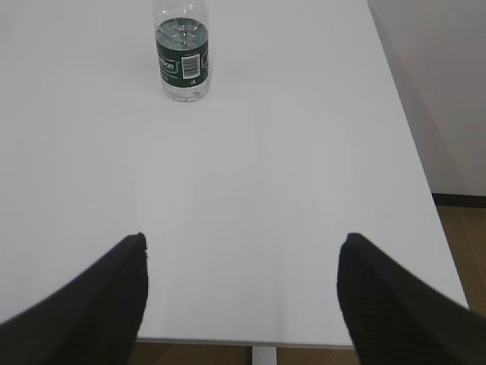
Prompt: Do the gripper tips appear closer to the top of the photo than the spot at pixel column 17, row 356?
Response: Yes.

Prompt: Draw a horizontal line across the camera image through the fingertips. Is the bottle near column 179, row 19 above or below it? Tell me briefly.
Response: In the camera image, the bottle near column 179, row 19 is above the fingertips.

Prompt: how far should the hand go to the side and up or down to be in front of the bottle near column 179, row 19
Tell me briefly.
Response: 5.8 cm left and 5.3 cm up, then it's aligned.

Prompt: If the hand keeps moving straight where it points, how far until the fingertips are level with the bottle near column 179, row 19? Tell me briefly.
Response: 32.3 cm or so.

